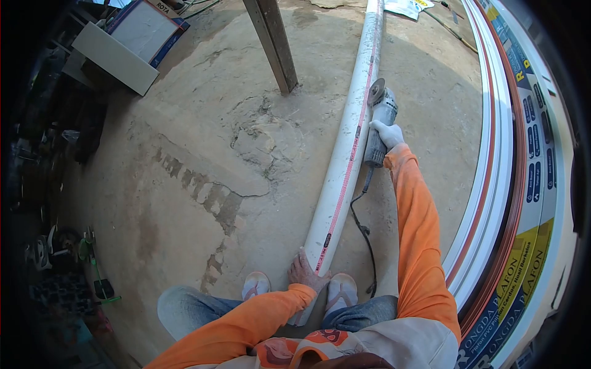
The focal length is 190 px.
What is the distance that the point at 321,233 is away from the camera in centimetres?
48.3

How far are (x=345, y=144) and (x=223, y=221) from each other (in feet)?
1.60

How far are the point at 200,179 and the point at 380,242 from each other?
2.252 feet

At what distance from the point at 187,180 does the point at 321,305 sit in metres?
0.70

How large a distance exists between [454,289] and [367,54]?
0.91 m

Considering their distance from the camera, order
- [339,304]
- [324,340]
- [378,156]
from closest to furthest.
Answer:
[324,340], [378,156], [339,304]

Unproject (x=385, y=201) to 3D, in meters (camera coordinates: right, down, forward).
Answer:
(0.276, 0.038, 0.557)

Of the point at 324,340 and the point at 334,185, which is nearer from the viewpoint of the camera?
the point at 324,340

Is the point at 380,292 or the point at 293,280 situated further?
the point at 380,292

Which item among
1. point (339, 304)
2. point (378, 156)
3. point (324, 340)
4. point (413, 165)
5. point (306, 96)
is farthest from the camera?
point (306, 96)

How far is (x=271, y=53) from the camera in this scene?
42.8 centimetres

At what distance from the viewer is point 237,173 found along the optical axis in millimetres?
637

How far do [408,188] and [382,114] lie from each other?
0.721 feet

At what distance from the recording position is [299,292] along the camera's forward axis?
41.6 centimetres

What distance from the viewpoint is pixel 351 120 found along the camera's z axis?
0.50 m

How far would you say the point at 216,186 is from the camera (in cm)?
65.7

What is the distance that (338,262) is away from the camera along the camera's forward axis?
55.2 cm

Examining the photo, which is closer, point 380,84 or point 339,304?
point 380,84

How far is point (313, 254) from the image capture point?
1.580 ft

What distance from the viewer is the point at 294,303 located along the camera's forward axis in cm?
38.5

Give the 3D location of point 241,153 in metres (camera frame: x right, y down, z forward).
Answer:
(-0.196, -0.127, 0.630)

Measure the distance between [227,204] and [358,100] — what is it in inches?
21.95

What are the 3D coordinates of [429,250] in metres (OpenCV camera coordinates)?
(0.222, 0.103, 0.252)
